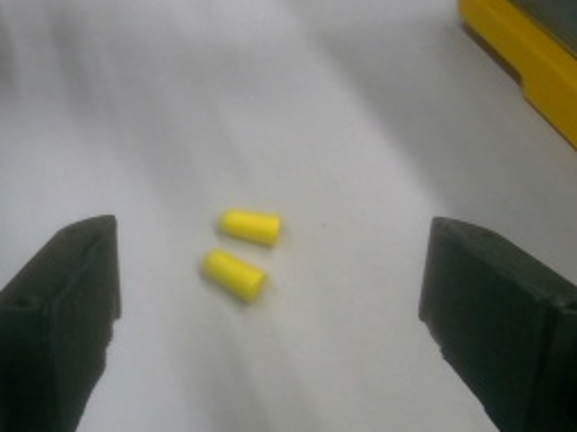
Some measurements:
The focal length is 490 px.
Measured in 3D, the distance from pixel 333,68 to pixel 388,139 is 5.6 centimetres.
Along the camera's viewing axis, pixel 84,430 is 15.2 centimetres out.
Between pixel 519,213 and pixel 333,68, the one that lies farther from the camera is pixel 333,68.
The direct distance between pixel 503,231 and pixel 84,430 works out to 18.5 centimetres.
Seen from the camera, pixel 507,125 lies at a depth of 26.7 centimetres.
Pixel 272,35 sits 28.6 centimetres from the camera.
